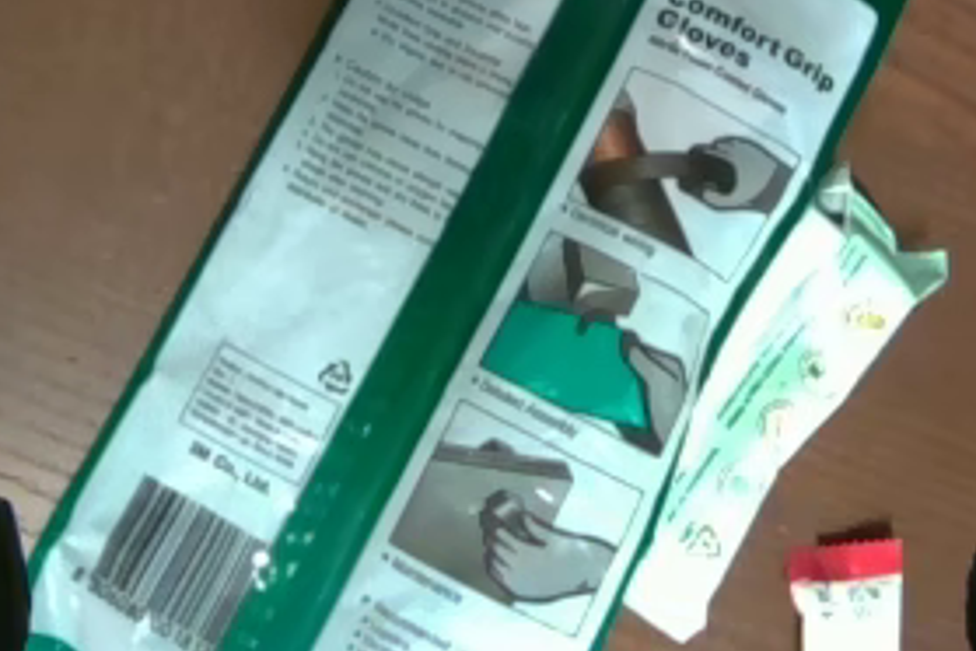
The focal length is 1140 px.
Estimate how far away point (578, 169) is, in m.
0.29
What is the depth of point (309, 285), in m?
0.29
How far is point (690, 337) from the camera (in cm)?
28.4
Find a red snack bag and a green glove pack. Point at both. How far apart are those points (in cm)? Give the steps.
Red snack bag: pixel (844, 579), depth ~ 31.8 cm
Green glove pack: pixel (355, 523), depth ~ 27.7 cm
Difference across the image ~ 13.6 cm
Depth difference = 31.8 - 27.7 = 4.1 cm
Distance = sqrt(difference across the image**2 + depth difference**2) = sqrt(13.6**2 + 4.1**2) = 14.2 cm
